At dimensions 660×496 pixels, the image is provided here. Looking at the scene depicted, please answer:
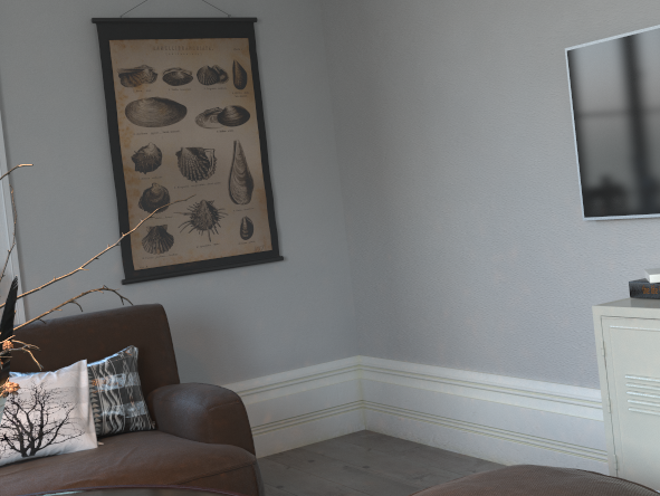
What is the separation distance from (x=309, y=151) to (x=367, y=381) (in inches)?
44.8

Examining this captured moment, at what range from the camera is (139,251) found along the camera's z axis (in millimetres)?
4257

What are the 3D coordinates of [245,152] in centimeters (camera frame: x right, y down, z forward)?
(-39, -44, 452)

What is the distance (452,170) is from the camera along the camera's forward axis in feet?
13.5

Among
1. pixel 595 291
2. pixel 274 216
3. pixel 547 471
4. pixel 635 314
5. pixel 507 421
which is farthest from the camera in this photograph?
pixel 274 216

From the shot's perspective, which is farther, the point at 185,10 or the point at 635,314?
the point at 185,10

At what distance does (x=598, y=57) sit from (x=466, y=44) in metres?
0.72

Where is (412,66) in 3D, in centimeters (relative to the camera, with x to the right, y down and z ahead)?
(36, -78, 425)

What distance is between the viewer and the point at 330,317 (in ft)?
15.7

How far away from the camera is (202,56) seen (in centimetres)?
440

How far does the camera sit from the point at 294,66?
471cm

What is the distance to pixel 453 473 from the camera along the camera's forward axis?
398 cm

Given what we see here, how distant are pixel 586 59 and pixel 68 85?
211 cm

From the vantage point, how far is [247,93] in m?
4.53

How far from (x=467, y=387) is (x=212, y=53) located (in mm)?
1849

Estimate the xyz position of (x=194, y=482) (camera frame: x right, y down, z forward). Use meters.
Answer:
(-0.40, 0.70, 2.97)

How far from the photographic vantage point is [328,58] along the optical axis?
15.7 ft

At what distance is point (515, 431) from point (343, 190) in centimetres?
150

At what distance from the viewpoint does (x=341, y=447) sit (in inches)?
180

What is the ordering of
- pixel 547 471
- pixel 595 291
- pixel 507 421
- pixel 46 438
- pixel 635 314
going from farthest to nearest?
pixel 507 421
pixel 595 291
pixel 46 438
pixel 635 314
pixel 547 471

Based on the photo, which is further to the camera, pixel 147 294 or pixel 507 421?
pixel 147 294

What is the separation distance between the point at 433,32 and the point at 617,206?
1.19 m

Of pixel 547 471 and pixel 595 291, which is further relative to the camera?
pixel 595 291
